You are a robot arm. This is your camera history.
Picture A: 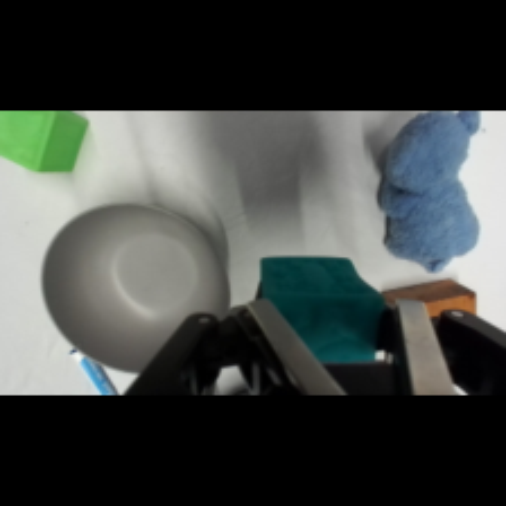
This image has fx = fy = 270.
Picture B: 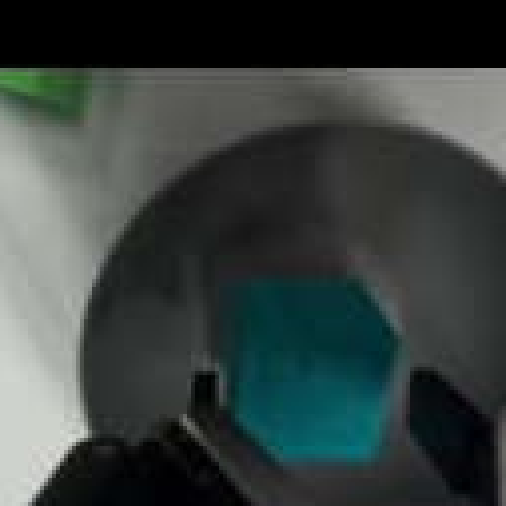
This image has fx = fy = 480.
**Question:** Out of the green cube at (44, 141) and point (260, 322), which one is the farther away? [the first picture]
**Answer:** The green cube at (44, 141)

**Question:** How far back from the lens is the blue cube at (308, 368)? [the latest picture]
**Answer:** Approximately 14.7 cm

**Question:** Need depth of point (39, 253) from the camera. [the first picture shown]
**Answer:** Approximately 30.2 cm

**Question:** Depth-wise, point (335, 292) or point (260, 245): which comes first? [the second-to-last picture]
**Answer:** Point (335, 292)

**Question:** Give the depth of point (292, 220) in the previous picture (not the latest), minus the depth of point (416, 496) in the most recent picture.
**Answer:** 10.0 cm

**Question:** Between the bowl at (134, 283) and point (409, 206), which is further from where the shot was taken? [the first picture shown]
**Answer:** The bowl at (134, 283)

